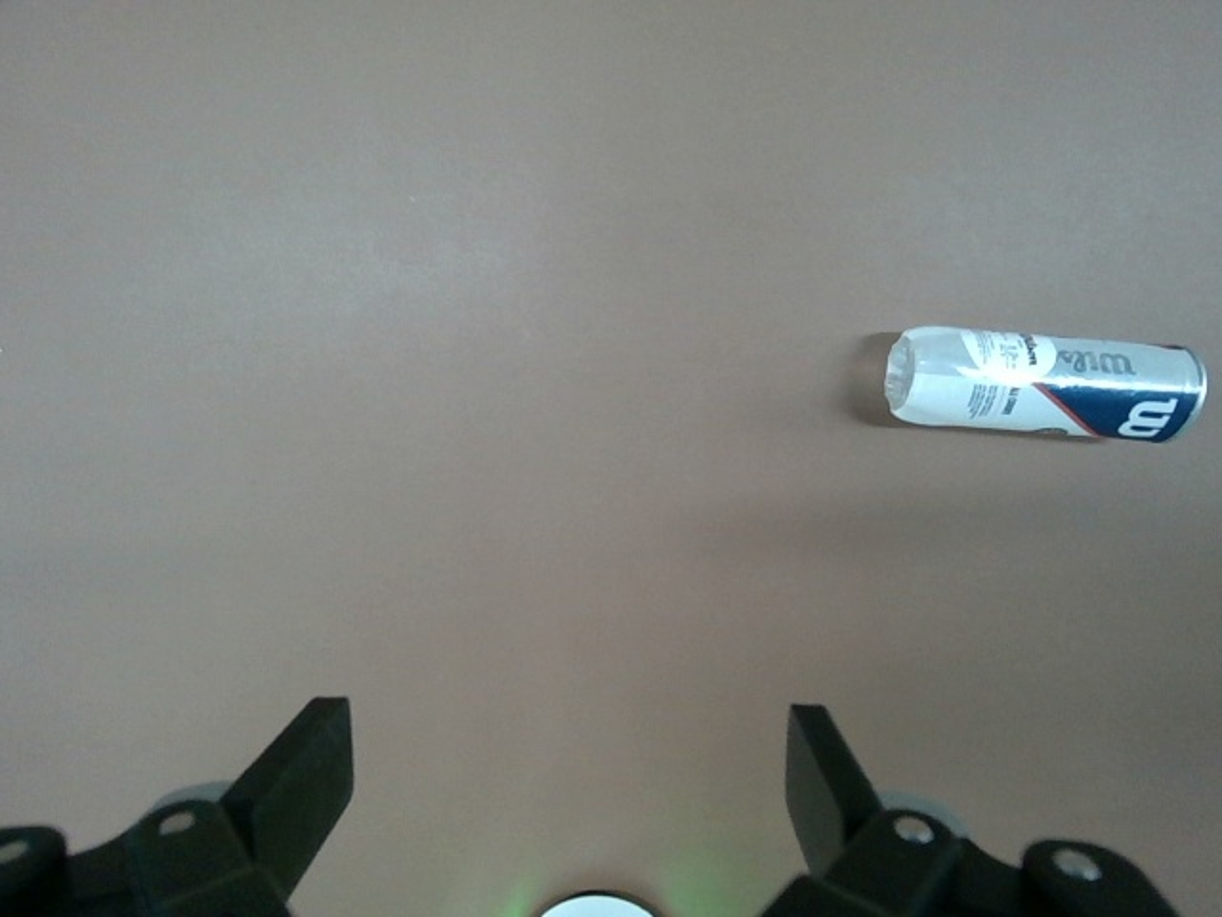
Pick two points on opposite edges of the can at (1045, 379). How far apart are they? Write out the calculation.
Actual size ≈ 6.9 cm
Edge pixels: (1042, 430), (1049, 336)
Size in pixels = √((1049 − 1042)² + (430 − 336)²) = 94 px
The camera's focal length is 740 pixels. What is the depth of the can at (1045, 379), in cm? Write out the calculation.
Depth = focal length × actual size ÷ size in pixels = 740 × 6.9 ÷ 94 = 54.3 cm
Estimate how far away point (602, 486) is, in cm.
62.4
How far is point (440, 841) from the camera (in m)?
0.692
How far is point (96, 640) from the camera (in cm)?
65.8
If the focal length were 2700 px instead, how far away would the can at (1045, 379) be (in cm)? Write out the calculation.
Depth = focal length × actual size ÷ size in pixels = 2700 × 6.9 ÷ 94 = 198.2 cm
